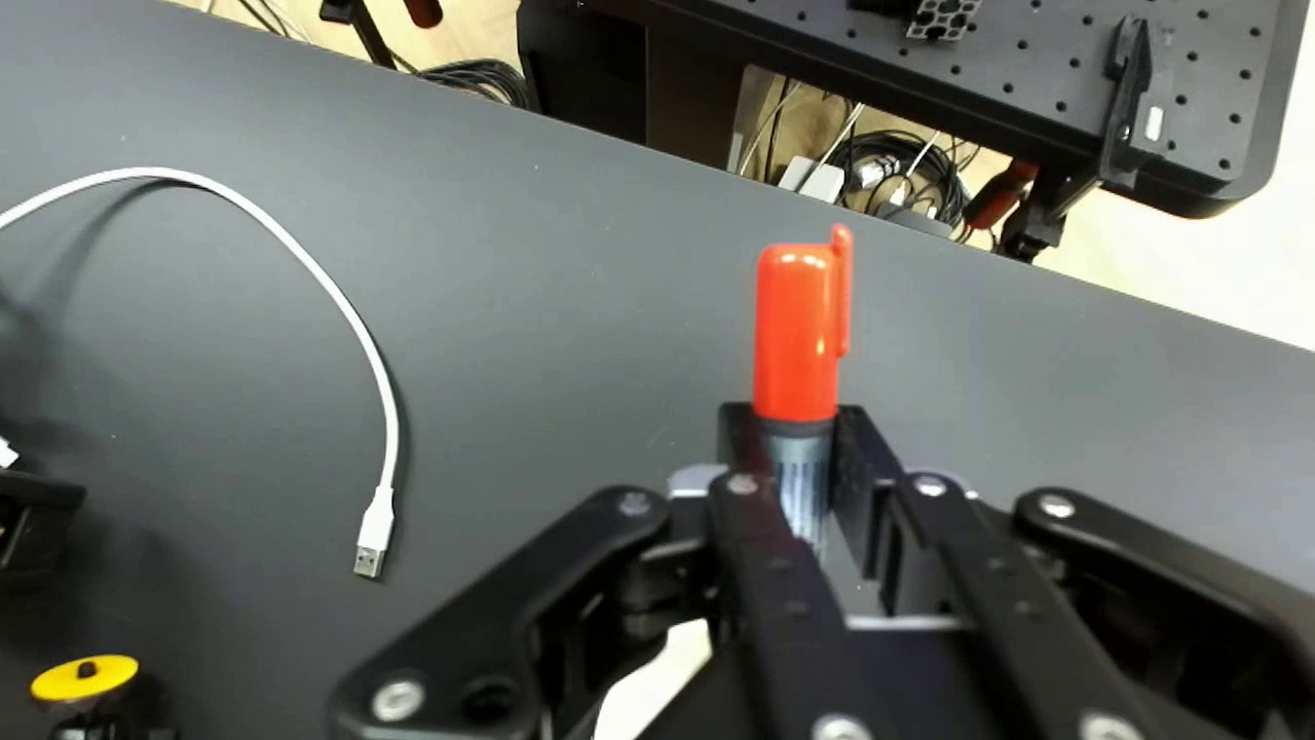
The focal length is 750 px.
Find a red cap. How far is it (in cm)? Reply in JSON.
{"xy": [801, 330], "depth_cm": 15.9}
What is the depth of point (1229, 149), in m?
0.410
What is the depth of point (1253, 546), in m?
0.358
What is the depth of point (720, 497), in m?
0.125
